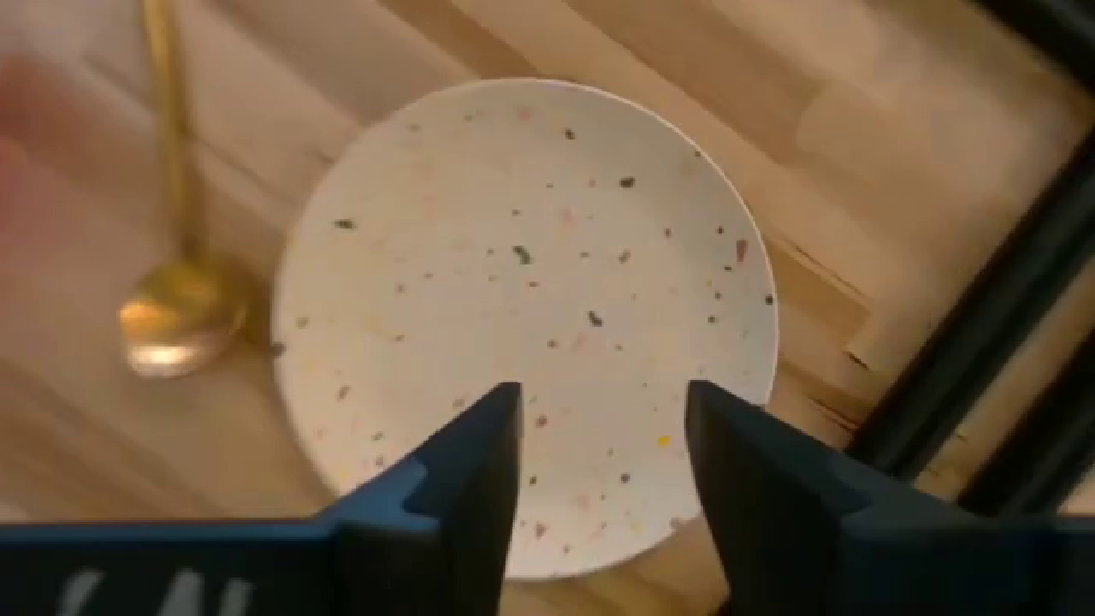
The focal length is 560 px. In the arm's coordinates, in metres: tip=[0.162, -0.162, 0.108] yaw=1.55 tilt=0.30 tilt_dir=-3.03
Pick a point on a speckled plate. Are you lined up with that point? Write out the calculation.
Speckled plate: at (522, 276)
Going straight down, the gripper lands at: (592, 338)
Offset right in the picture ≈ -0.029 m
Offset up in the picture ≈ 0.025 m
Picture right, in the arm's axes = (cos(yaw), sin(yaw)) = (cos(1.55), sin(1.55)) = (0.021, 1.000)
Picture up, in the arm's axes = (-sin(yaw), cos(yaw)) = (-1.000, 0.021)
Move = offset right * picture right + offset up * picture up = -0.029 * (0.021, 1.000) + 0.025 * (-1.000, 0.021) = (-0.026, -0.028) m
New position = tip + move = (0.162, -0.162) + (-0.026, -0.028) = (0.136, -0.190) m
Length of the move = sqrt((-0.026)^2 + (-0.028)^2) = 0.038 m
Lined up (within 0.02 m)? 0.038 >= 0.02, so no
